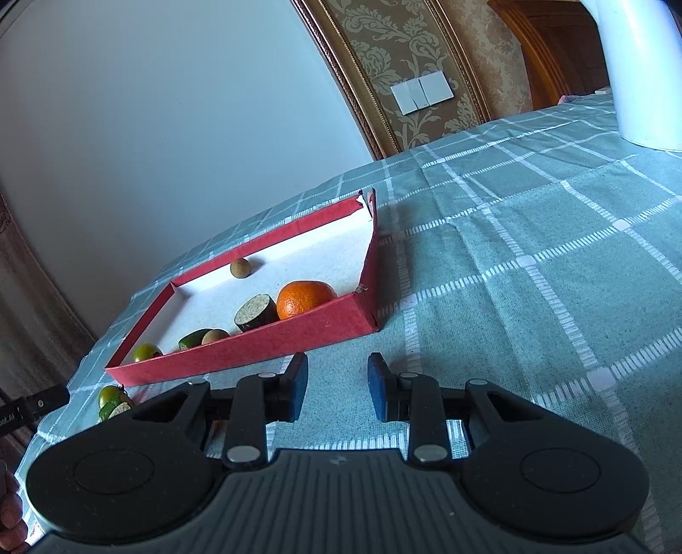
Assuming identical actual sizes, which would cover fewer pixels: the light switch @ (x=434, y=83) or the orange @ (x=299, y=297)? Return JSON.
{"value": "the light switch"}
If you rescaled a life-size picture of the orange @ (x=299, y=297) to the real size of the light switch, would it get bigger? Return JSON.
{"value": "yes"}
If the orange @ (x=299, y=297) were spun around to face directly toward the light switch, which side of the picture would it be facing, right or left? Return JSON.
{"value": "right"}
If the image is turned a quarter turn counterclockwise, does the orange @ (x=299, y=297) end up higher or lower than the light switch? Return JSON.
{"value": "lower"}
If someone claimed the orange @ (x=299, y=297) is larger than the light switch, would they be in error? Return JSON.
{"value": "yes"}
